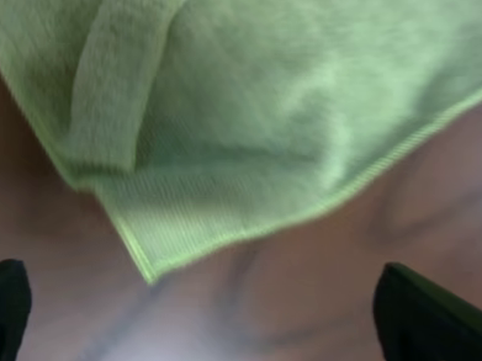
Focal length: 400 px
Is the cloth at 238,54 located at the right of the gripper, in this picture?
yes

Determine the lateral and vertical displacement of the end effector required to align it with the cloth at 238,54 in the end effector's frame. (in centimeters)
right: 2.1 cm, up: 2.1 cm

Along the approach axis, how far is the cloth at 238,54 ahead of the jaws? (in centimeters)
13.3 cm

